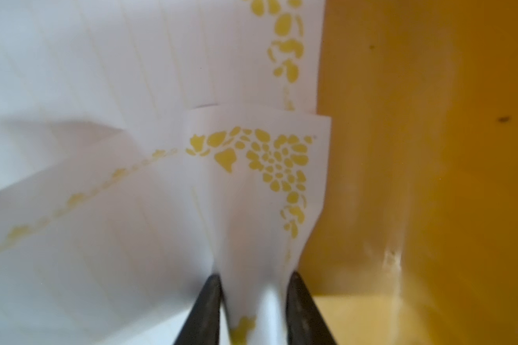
If you guide a person facing the camera toward the shallow mustard-yellow plastic storage box at [496, 120] by clock directions, with 12 straight ahead, is it closer to 3 o'clock or 9 o'clock? -> 9 o'clock
Of the left or right border of the picture, which does the stationery paper at [79, 22] sit away from? -> right
If the stationery paper at [79, 22] were pushed sideways toward the image's nearest edge, would it go right or left? -> left
